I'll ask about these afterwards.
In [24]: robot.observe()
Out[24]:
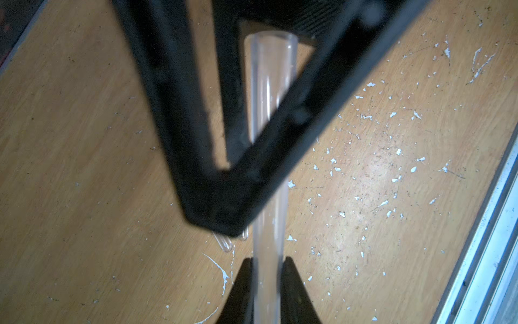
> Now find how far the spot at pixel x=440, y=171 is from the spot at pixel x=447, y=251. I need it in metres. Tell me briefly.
About 0.101 metres, straight-line.
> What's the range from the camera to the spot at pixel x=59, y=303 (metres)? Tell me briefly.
Depth: 0.242 metres.
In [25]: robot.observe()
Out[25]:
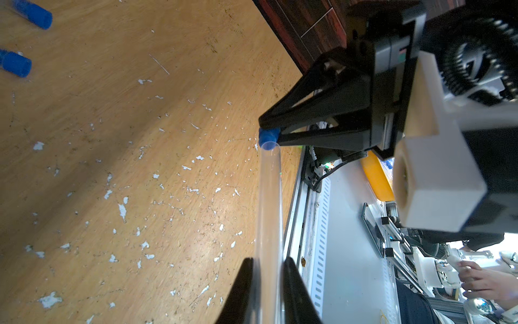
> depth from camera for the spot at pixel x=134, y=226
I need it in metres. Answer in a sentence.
The depth is 0.187 metres.
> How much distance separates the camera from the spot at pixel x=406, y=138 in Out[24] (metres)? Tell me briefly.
About 0.257 metres from the camera.
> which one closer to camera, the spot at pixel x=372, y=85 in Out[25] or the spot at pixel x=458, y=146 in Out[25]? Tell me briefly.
Closer: the spot at pixel x=458, y=146 in Out[25]
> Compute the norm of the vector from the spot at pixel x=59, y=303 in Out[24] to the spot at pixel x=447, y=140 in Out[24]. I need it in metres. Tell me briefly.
Estimated: 0.569 metres.
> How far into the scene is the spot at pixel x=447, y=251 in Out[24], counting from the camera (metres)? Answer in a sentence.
I'd say 0.243 metres.
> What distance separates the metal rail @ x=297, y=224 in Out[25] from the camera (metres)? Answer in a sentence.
It's 0.371 metres away.
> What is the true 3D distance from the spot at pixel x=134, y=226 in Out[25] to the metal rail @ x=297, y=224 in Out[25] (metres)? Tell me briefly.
Best guess: 0.278 metres.
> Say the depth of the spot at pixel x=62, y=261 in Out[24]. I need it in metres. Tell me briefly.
About 0.246 metres.
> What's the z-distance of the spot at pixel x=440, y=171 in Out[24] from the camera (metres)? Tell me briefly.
Roughly 0.252 metres.
